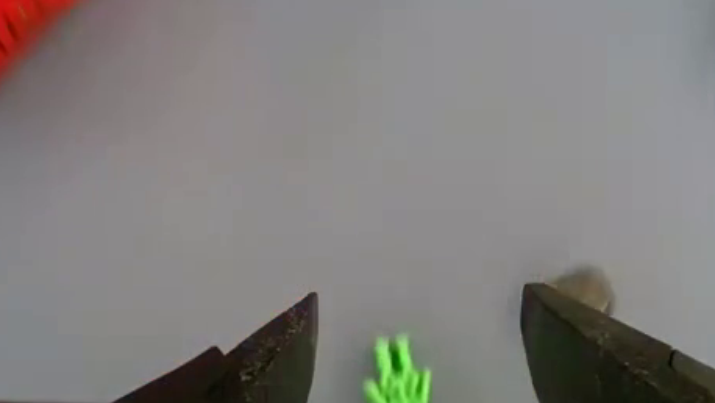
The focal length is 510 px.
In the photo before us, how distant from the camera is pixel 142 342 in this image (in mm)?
155

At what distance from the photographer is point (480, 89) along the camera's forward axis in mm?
221

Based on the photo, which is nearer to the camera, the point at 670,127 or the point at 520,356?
the point at 520,356

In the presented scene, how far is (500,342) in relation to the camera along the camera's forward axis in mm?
170

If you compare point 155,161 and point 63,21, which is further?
point 63,21

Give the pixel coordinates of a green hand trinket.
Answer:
[398,397]

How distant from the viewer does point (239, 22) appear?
0.719 ft

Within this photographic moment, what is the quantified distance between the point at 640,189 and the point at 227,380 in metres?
0.20

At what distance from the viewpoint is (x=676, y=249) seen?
0.20 metres

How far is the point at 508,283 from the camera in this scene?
0.18 meters

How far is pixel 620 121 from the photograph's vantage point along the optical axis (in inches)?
8.83

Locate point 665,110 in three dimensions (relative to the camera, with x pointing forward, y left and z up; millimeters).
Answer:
(231, -142, 42)

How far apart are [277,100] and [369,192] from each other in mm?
53

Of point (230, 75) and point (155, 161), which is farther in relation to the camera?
point (230, 75)

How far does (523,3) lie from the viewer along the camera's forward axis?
25.0cm

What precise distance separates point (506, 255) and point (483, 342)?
1.37 inches

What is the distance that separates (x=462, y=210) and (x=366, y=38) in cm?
9.0

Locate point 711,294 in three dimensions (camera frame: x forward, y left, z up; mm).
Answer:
(191, -136, -36)
